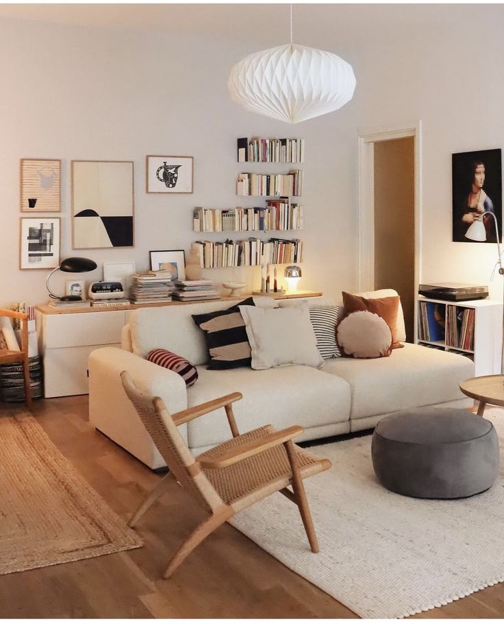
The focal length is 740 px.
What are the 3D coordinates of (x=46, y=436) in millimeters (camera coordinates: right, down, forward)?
(-1313, 798, 4754)

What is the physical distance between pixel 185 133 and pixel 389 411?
3167 mm

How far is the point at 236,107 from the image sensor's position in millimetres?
6648

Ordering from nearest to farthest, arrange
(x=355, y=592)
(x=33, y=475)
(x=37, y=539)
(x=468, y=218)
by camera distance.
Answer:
1. (x=355, y=592)
2. (x=37, y=539)
3. (x=33, y=475)
4. (x=468, y=218)

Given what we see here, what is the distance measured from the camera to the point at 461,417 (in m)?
3.80

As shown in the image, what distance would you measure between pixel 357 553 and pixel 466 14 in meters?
4.39

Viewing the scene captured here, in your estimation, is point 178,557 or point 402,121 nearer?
point 178,557

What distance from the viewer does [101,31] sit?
19.6 feet

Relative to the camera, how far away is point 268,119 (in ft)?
22.5

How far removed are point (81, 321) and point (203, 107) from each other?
2198 mm

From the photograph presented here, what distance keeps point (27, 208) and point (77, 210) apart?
404 millimetres

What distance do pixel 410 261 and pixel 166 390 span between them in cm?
470

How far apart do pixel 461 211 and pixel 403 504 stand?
320 centimetres

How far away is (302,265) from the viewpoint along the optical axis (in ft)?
23.4

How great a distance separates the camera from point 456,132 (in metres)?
6.03

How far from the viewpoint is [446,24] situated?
235 inches

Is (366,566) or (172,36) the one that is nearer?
(366,566)

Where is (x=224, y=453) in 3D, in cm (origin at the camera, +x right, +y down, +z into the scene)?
(-10, 53, 280)

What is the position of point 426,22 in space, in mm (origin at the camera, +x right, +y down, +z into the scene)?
(1392, -2307, 5926)

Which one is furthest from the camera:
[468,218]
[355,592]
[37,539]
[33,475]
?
[468,218]

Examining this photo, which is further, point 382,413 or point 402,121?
point 402,121

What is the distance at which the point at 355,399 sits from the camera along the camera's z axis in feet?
14.7

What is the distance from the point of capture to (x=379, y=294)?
5430 millimetres
